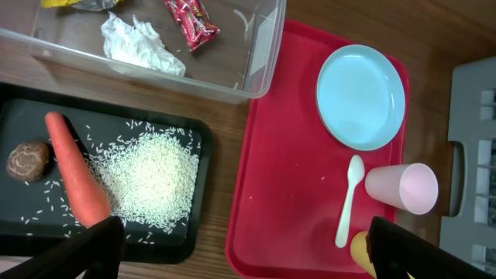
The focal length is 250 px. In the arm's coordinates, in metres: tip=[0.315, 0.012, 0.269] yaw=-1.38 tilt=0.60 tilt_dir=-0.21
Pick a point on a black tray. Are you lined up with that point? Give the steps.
Black tray: at (26, 103)
Spot straight below the gripper: (197, 180)
Gap right in the picture ≈ -0.214 m
Gap up in the picture ≈ 0.096 m
Picture right, in the arm's axes = (cos(yaw), sin(yaw)) = (cos(-1.38), sin(-1.38)) = (0.190, -0.982)
Picture up, in the arm's axes = (-sin(yaw), cos(yaw)) = (0.982, 0.190)
Move = gap right × picture right + gap up × picture up = -0.214 × (0.190, -0.982) + 0.096 × (0.982, 0.190) = (0.054, 0.228) m
New position = tip + move = (0.315, 0.012) + (0.054, 0.228) = (0.369, 0.240) m
Distance to move = √(0.054² + 0.228²) = 0.234 m
Lined up (within 0.02 m)? 0.234 ≥ 0.02, so no
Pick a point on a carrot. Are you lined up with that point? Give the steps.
Carrot: at (88, 200)
Spot straight below the gripper: (197, 180)
Gap right in the picture ≈ -0.127 m
Gap up in the picture ≈ -0.020 m
Picture right, in the arm's axes = (cos(yaw), sin(yaw)) = (cos(-1.38), sin(-1.38)) = (0.190, -0.982)
Picture up, in the arm's axes = (-sin(yaw), cos(yaw)) = (0.982, 0.190)
Move = gap right × picture right + gap up × picture up = -0.127 × (0.190, -0.982) + (-0.020) × (0.982, 0.190) = (-0.044, 0.121) m
New position = tip + move = (0.315, 0.012) + (-0.044, 0.121) = (0.271, 0.133) m
Distance to move = √((-0.044)² + 0.121²) = 0.129 m
Lined up (within 0.02 m)? 0.129 ≥ 0.02, so no
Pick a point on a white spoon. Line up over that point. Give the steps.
White spoon: at (357, 167)
Spot straight below the gripper: (197, 180)
Gap right in the picture ≈ 0.274 m
Gap up in the picture ≈ 0.019 m
Picture right, in the arm's axes = (cos(yaw), sin(yaw)) = (cos(-1.38), sin(-1.38)) = (0.190, -0.982)
Picture up, in the arm's axes = (-sin(yaw), cos(yaw)) = (0.982, 0.190)
Move = gap right × picture right + gap up × picture up = 0.274 × (0.190, -0.982) + 0.019 × (0.982, 0.190) = (0.071, -0.265) m
New position = tip + move = (0.315, 0.012) + (0.071, -0.265) = (0.386, -0.253) m
Distance to move = √(0.071² + (-0.265)²) = 0.274 m
Lined up before moving (within 0.02 m)? 0.274 ≥ 0.02, so no
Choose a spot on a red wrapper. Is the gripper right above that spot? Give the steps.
Red wrapper: at (188, 12)
Spot straight below the gripper: (197, 180)
Gap right in the picture ≈ -0.021 m
Gap up in the picture ≈ 0.235 m
Picture right, in the arm's axes = (cos(yaw), sin(yaw)) = (cos(-1.38), sin(-1.38)) = (0.190, -0.982)
Picture up, in the arm's axes = (-sin(yaw), cos(yaw)) = (0.982, 0.190)
Move = gap right × picture right + gap up × picture up = -0.021 × (0.190, -0.982) + 0.235 × (0.982, 0.190) = (0.227, 0.065) m
New position = tip + move = (0.315, 0.012) + (0.227, 0.065) = (0.542, 0.077) m
Distance to move = √(0.227² + 0.065²) = 0.236 m
Lined up (within 0.02 m)? 0.236 ≥ 0.02, so no
